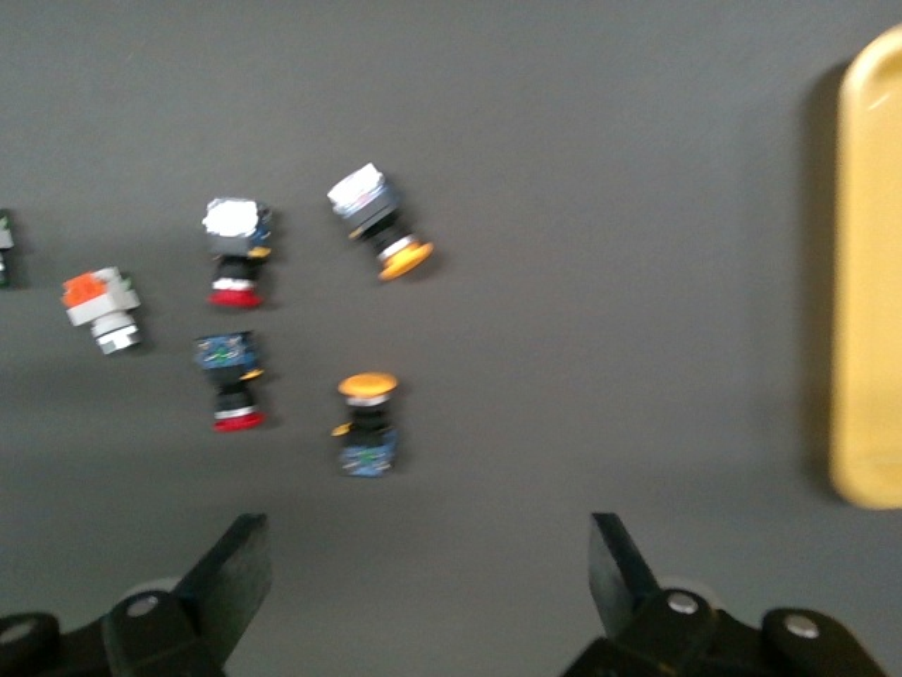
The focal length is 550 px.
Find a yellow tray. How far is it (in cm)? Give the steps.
Pixel: (866, 436)
Opposite edges: (866, 48), (866, 505)
Size in pixels = 505 - 48 = 457 px
Physical size: about 31.5 cm
Distance = focal length * physical size / size in pixels = 550 * 31.5 / 457 = 37.9 cm
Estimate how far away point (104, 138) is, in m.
0.424
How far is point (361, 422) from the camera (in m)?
0.421
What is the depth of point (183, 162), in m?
0.423
